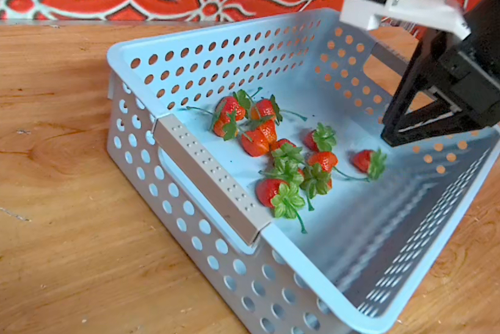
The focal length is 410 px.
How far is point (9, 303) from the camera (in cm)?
21.3
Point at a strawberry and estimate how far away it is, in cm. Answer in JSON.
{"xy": [370, 160], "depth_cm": 39.1}
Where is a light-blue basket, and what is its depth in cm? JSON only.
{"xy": [325, 287], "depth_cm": 18.2}
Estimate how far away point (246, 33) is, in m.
0.350
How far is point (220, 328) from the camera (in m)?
0.241
